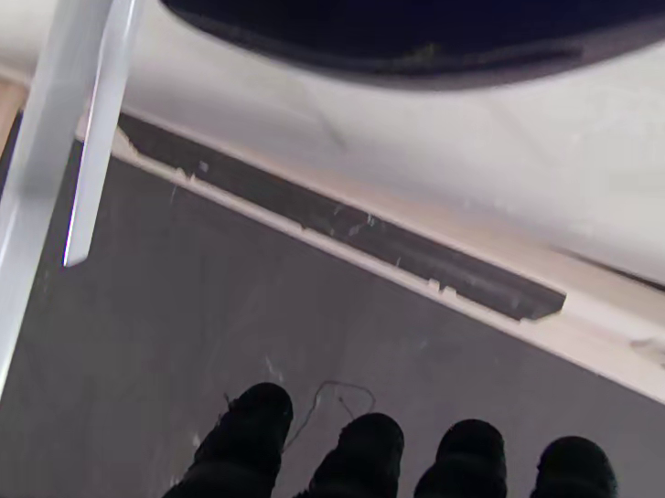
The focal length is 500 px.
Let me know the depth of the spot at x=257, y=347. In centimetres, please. 59.0
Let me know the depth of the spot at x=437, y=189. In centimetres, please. 45.9
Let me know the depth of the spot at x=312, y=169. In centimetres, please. 55.9
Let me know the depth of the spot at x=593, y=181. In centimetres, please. 31.1
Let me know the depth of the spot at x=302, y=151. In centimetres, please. 48.8
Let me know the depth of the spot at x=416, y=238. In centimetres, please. 57.8
